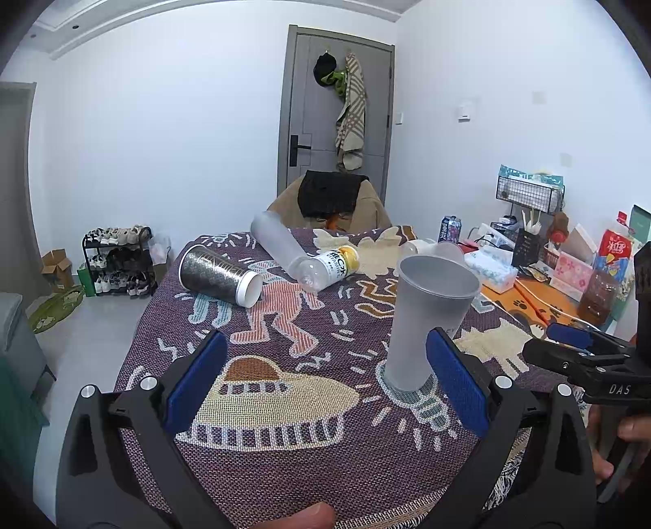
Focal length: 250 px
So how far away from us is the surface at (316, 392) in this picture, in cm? 25.8 centimeters
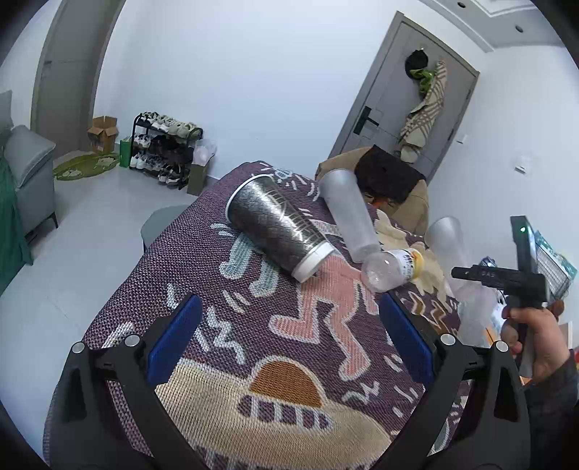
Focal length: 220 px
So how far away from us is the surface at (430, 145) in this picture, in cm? 147.2 centimeters
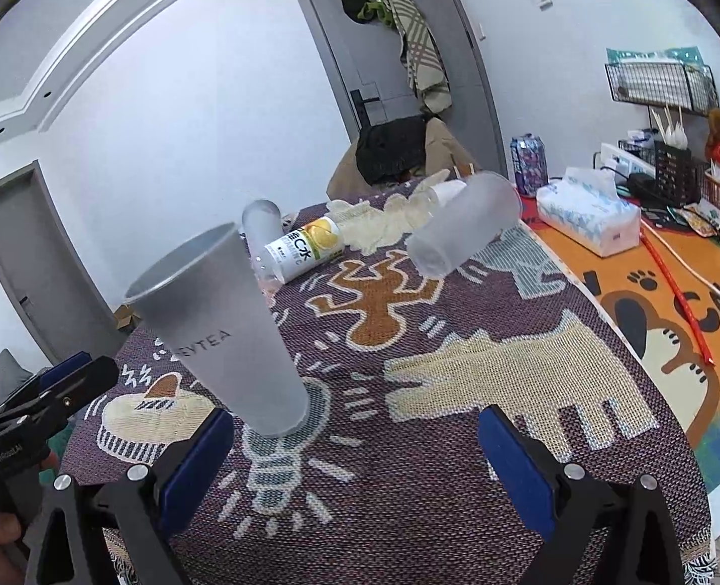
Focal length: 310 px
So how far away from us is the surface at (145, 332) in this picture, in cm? 44.0 centimeters
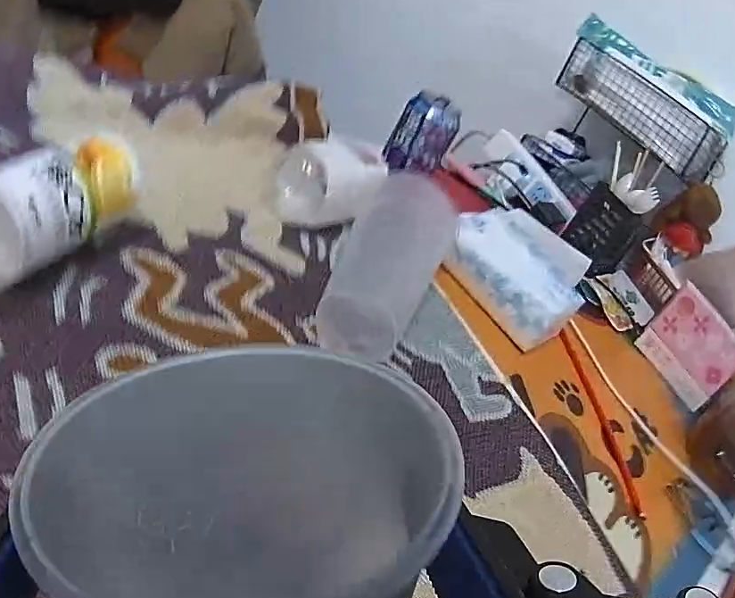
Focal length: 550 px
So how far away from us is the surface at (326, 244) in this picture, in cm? 45.4 centimeters
